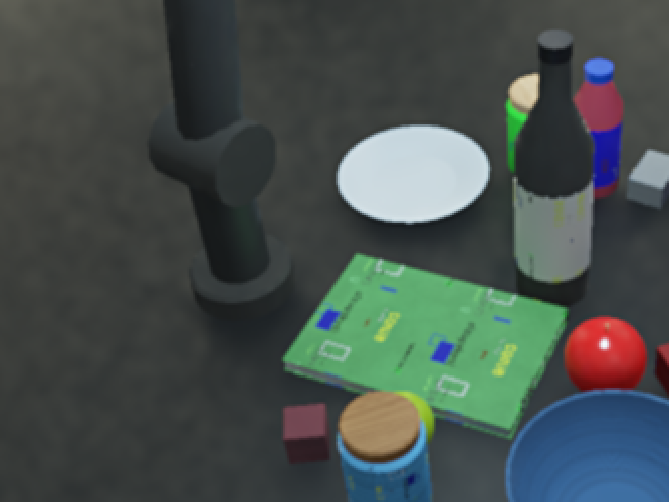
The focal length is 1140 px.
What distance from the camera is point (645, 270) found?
1.181 metres

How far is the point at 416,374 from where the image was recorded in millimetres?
1095

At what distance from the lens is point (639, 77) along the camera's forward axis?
1437mm

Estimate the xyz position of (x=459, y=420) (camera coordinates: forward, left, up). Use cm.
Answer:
(106.3, -11.7, -16.0)

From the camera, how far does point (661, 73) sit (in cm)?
143.8

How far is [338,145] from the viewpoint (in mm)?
1403

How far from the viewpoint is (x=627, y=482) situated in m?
0.985

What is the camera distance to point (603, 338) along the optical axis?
1025mm

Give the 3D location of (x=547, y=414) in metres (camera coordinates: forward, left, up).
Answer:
(0.979, -0.185, -0.143)

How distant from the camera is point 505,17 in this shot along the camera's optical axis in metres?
1.579

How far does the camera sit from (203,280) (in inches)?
47.26

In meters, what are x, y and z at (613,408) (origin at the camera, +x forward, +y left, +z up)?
(0.991, -0.247, -0.140)
